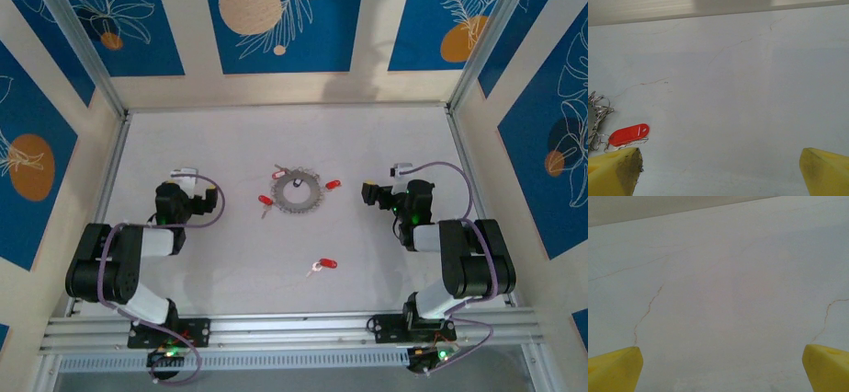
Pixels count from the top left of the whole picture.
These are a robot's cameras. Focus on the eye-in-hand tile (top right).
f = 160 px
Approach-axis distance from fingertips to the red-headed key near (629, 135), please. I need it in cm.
Roughly 8.5cm ahead of the tips.
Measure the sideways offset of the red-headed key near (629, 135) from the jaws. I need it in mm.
Approximately 111mm left.
